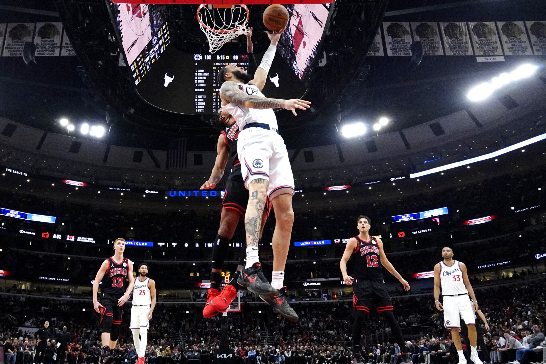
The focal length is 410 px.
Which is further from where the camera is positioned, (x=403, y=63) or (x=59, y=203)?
(x=59, y=203)

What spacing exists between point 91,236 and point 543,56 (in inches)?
1189

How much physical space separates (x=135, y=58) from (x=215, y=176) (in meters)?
10.4

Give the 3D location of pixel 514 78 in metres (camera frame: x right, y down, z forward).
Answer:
(14.61, -6.29, 24.89)

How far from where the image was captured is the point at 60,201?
1282 inches

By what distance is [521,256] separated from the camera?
26932 millimetres

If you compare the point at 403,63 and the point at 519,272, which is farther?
the point at 519,272

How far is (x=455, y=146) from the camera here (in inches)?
1218

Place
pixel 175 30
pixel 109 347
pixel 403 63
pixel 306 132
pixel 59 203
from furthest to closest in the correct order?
1. pixel 59 203
2. pixel 306 132
3. pixel 403 63
4. pixel 175 30
5. pixel 109 347

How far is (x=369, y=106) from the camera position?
25.0 meters

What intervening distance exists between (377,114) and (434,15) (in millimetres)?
9322

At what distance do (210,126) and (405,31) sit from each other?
9.99 m

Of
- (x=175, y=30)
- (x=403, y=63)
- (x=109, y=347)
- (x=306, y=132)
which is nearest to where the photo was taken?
(x=109, y=347)

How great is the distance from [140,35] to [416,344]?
16.5 m

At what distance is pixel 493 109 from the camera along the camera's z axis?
1109 inches

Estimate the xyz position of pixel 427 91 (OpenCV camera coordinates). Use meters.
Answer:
(9.32, -5.45, 24.84)

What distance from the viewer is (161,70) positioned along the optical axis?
1572cm

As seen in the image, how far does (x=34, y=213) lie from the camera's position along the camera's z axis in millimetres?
29447

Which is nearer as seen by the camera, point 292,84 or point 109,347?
point 109,347

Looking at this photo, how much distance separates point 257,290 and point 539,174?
32.3 meters

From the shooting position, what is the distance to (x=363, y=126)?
28.3 meters

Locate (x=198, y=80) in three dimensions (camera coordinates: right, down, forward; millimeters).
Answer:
(-2819, -3858, 15494)

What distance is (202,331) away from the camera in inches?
1090
